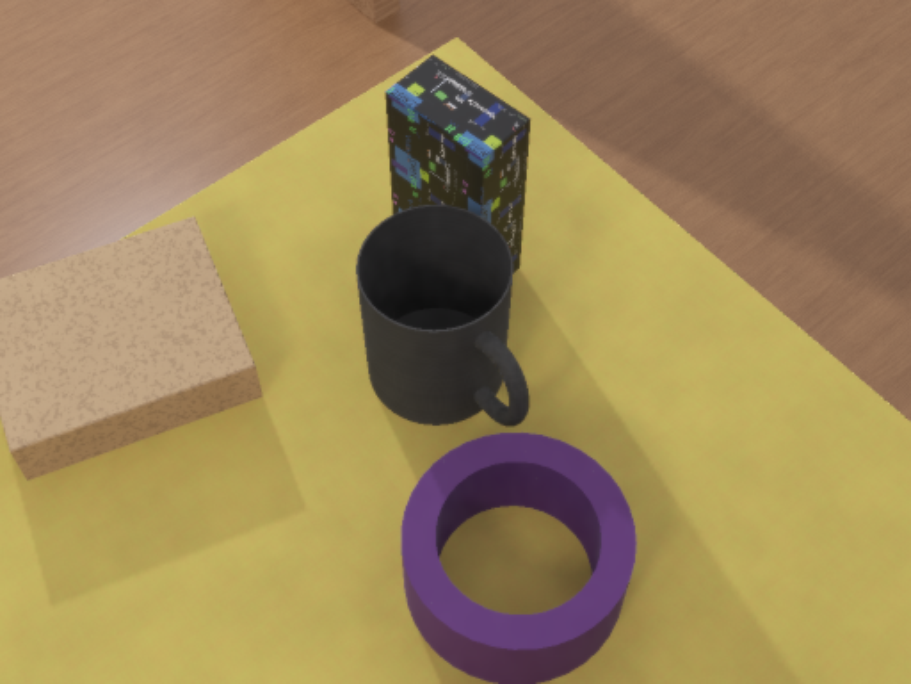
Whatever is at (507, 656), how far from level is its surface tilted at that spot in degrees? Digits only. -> 89
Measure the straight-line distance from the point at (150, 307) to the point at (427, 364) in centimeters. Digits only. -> 15.9
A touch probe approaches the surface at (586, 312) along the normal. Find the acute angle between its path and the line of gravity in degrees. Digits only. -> 0
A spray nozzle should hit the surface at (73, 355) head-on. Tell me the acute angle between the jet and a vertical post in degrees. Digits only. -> 0
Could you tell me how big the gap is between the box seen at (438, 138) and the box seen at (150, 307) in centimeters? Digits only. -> 10.2
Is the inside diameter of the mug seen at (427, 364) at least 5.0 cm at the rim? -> Yes
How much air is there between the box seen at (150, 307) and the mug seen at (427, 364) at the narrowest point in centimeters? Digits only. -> 5.7
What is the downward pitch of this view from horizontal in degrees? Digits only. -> 57
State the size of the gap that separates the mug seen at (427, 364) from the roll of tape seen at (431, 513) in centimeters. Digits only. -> 1.0
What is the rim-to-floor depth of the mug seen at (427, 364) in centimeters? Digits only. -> 8.8
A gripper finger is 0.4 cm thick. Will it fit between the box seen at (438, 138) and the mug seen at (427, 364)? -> Yes
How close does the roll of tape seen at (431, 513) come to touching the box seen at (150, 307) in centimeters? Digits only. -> 11.2
